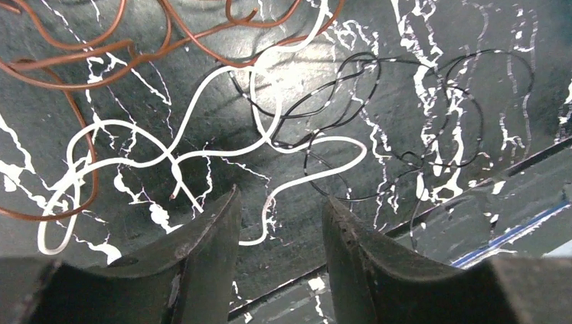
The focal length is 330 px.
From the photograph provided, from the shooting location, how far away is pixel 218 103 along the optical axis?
163 millimetres

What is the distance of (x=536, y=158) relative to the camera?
0.27m

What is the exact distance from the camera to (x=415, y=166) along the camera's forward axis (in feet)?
0.73

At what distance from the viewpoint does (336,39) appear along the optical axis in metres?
0.17

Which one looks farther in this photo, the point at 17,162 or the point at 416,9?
the point at 416,9

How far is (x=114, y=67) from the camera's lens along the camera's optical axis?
0.464 ft

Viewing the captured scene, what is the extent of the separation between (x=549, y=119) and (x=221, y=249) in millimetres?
276

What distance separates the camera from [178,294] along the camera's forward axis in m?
0.06

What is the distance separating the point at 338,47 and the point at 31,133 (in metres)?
0.15

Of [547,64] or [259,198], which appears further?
[547,64]

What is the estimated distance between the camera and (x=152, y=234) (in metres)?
0.18

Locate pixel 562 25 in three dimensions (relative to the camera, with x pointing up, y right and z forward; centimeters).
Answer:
(9.1, 18.4, 21.8)

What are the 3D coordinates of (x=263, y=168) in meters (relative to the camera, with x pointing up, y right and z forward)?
(-0.004, -0.013, 0.186)

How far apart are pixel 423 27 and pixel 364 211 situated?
11.9 cm

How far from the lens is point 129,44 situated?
0.14 m

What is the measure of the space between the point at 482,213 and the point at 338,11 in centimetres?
20.9

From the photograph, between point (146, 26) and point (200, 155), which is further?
point (200, 155)
